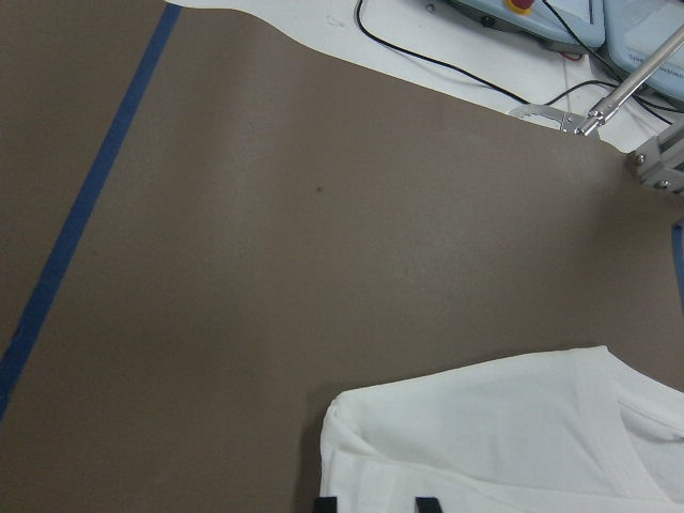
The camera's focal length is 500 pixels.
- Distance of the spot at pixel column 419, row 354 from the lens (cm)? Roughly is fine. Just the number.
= 28
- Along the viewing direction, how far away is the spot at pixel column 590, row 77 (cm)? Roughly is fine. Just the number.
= 62
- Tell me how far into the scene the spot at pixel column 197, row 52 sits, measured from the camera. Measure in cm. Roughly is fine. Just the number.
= 33
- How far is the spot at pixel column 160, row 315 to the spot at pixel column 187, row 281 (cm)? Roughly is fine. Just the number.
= 2
